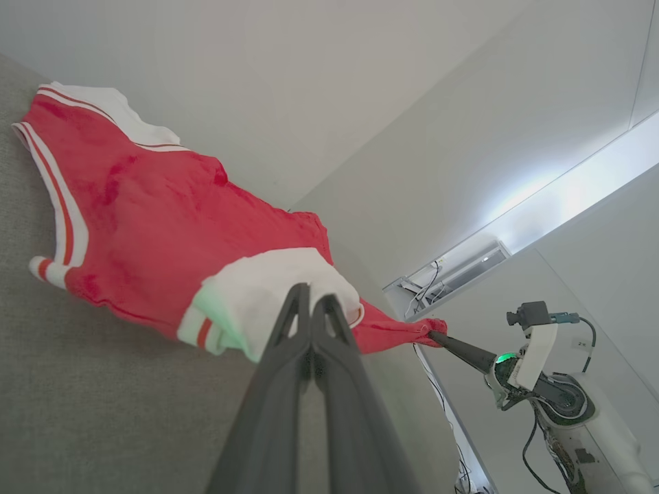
camera range gap point <10, 170> over point <20, 400>: 2.0in
foreground pick, point <123, 408> vs point <231, 377>: point <123, 408>
closest between point <392, 20> and point <117, 414>: point <117, 414>
spatial distance point <117, 414> to point <169, 453>: 1.6in
point <169, 453> z-depth: 7.7in
